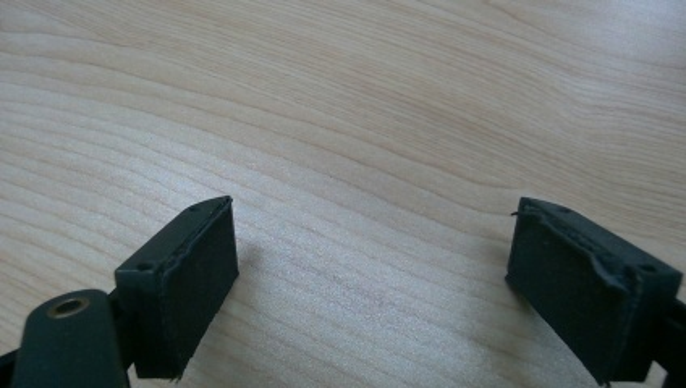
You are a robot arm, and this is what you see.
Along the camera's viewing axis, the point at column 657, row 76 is 13.8 cm out.
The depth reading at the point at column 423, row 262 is 10.4 cm.
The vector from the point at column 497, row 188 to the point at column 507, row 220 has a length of 1.2 cm.
